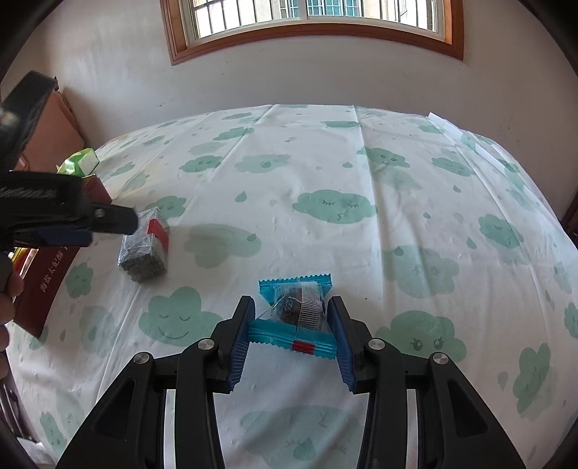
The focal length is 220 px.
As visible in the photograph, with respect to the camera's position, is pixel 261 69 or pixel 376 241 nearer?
pixel 376 241

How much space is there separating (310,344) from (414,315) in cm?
7.3

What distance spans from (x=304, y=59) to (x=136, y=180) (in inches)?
38.01

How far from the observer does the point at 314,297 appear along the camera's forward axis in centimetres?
10.5

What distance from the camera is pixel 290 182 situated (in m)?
0.217

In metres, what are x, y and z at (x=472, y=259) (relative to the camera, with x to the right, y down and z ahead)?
(0.149, 0.012, 0.137)

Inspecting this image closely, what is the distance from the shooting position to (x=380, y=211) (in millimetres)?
180

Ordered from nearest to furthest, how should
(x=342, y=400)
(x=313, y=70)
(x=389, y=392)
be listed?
(x=389, y=392) → (x=342, y=400) → (x=313, y=70)

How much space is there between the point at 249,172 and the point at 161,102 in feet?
4.652

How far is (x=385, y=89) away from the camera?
0.787 m

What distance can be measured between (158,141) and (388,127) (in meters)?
0.460

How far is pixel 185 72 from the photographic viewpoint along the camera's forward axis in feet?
2.913

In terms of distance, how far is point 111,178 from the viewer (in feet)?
1.009

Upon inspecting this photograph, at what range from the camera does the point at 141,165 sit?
0.312m

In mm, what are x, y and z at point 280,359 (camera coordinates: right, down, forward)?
(-6, 63, 112)

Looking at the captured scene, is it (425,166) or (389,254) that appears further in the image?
(425,166)

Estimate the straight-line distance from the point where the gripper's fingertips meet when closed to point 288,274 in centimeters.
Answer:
2.6

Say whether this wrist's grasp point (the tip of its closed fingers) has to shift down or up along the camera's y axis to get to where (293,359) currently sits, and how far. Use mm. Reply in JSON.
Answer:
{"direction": "down", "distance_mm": 26}

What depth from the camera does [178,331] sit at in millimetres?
124

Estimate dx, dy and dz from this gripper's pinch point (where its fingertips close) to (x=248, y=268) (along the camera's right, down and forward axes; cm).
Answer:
(-3.0, -2.0, 2.4)

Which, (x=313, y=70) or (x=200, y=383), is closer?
(x=200, y=383)

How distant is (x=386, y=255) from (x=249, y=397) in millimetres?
129

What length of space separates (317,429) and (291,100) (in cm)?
119.1

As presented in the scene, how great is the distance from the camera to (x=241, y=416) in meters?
0.090

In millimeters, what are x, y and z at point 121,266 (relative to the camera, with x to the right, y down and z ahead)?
(-128, 16, 134)

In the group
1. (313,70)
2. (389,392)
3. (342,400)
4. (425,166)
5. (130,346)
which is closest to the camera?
(389,392)

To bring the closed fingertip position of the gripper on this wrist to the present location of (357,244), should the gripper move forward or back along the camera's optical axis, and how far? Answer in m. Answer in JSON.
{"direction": "forward", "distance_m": 0.030}
